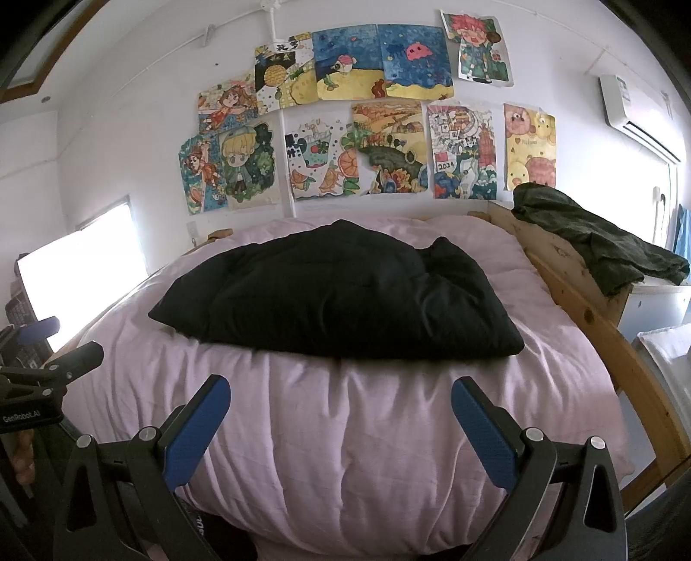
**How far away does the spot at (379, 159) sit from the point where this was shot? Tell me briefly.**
It's roughly 84.3 cm from the lens.

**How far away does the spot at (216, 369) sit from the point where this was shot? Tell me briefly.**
It's roughly 28.1 cm from the lens.

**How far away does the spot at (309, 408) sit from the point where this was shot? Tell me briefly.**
It's roughly 22.7 cm from the lens.

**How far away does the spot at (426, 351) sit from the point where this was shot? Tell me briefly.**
It's roughly 23.8 cm from the lens.

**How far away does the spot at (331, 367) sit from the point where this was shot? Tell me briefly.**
It's roughly 27.0 cm from the lens.

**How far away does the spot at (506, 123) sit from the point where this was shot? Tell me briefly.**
It's roughly 68.8 cm from the lens.

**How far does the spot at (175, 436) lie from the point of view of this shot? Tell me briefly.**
The depth is 6.3 cm.

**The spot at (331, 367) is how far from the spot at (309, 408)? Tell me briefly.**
Roughly 5.5 cm in a straight line.

